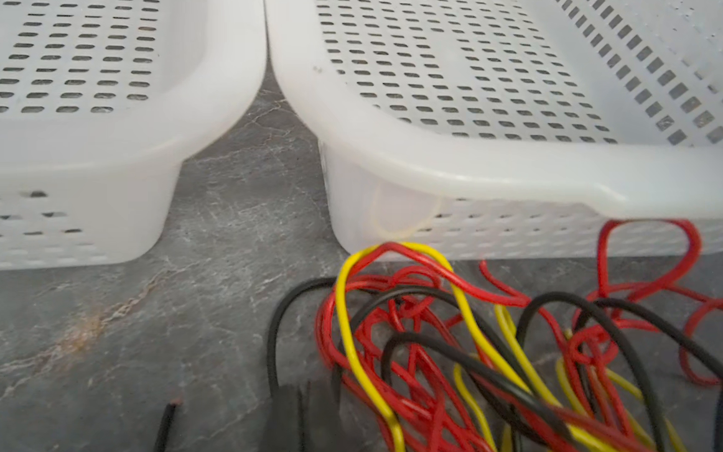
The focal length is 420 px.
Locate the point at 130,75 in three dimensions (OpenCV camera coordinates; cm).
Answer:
(-12.3, -7.5, 20.1)

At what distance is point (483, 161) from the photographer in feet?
0.282

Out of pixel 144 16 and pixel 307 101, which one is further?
pixel 144 16

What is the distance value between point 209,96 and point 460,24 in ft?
0.887

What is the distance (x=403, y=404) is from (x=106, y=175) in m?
0.108

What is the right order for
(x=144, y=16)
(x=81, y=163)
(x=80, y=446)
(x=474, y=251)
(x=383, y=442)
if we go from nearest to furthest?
(x=81, y=163)
(x=80, y=446)
(x=383, y=442)
(x=474, y=251)
(x=144, y=16)

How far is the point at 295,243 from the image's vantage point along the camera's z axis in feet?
0.610

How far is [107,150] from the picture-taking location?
0.214ft

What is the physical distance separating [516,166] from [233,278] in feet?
0.397

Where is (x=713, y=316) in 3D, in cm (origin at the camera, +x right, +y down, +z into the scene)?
(15.7, 3.6, 22.5)

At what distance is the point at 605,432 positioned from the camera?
0.410 feet

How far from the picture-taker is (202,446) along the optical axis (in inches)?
5.52

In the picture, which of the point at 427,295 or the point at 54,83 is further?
the point at 54,83

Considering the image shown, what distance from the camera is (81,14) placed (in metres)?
0.215

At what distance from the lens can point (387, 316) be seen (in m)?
0.169

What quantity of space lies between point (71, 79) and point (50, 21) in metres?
0.052

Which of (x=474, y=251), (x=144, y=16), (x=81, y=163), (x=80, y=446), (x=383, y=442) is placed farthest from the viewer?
(x=144, y=16)

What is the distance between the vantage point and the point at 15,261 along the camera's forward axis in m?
0.131

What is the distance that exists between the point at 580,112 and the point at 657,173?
0.201m

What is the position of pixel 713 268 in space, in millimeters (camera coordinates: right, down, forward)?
(171, 17, 242)

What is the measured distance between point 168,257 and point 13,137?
11.1 cm

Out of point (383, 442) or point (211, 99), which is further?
point (383, 442)

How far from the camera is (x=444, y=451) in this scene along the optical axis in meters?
0.139
